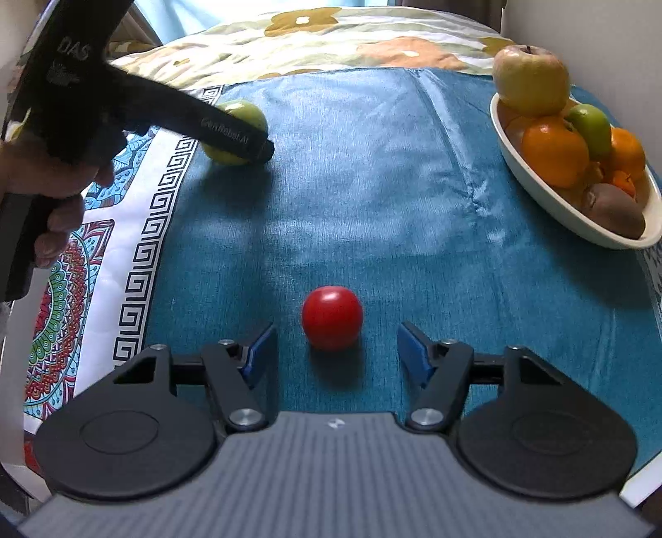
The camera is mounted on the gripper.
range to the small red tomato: 15 centimetres.
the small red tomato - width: 3 centimetres.
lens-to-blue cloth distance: 22 centimetres.
